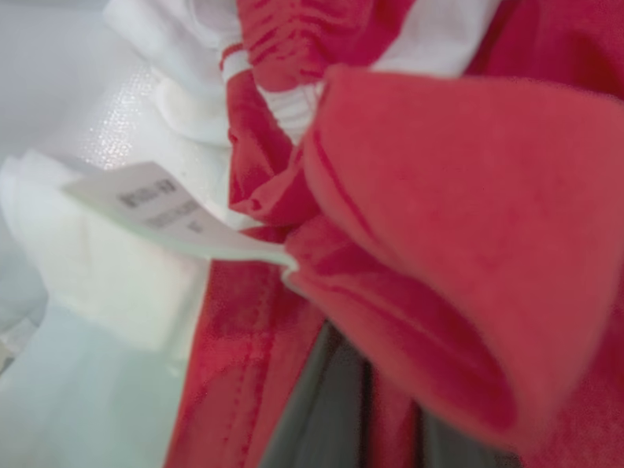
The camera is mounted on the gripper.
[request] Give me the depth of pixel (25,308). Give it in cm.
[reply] 14.4
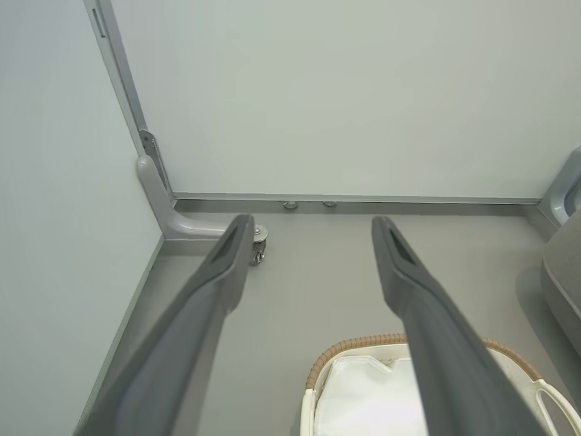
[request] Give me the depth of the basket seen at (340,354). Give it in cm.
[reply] 37.2
